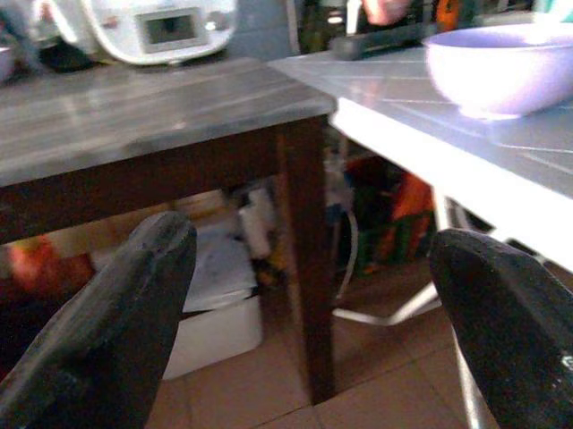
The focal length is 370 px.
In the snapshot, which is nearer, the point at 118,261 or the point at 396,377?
the point at 118,261

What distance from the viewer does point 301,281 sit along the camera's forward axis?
0.593 m

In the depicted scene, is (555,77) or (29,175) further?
(29,175)

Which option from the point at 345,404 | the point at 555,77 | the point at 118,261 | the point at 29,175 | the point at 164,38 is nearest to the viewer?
the point at 118,261

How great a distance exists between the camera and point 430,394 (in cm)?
82.8

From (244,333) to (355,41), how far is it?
69.3cm

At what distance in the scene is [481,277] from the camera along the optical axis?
0.079 metres

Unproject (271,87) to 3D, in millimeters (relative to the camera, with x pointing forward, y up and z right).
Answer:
(499, 172, -26)

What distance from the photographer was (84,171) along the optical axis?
375 millimetres

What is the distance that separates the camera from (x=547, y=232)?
22.0cm

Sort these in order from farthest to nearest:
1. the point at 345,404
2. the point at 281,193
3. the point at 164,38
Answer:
the point at 345,404 → the point at 164,38 → the point at 281,193

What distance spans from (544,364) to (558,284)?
0.016 meters

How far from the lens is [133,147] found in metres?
0.371

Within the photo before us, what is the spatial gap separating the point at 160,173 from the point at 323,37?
0.596m

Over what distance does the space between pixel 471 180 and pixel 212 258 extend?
711 mm

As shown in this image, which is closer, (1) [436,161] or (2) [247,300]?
(1) [436,161]

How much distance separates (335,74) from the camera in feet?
1.767

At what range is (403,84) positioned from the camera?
45.3cm

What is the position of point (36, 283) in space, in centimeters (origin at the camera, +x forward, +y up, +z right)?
(92.0, -18.3, -65.0)

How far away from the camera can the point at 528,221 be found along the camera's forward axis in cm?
23.1

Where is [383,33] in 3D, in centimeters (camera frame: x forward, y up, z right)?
(61.2, 30.3, 15.6)

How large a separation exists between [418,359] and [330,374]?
9.98 inches

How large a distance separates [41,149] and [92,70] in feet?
1.498
